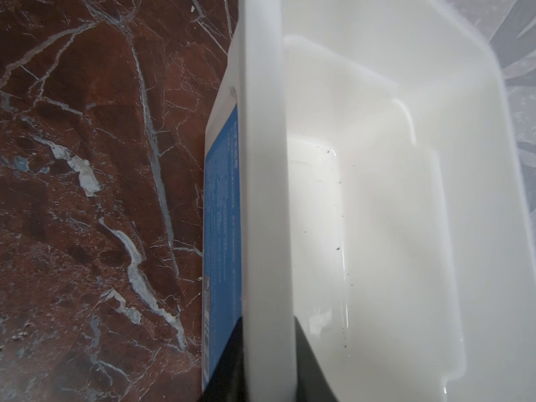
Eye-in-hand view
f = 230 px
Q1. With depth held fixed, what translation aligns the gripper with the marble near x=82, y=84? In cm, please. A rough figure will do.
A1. 16 to the left; 8 up

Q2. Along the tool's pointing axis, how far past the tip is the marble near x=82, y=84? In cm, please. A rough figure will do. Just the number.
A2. 16

